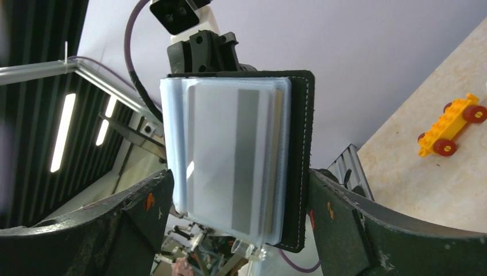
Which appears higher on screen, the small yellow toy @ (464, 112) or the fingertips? The small yellow toy @ (464, 112).
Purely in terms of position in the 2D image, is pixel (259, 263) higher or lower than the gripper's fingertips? Lower.
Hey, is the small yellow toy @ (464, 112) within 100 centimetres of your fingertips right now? Yep.
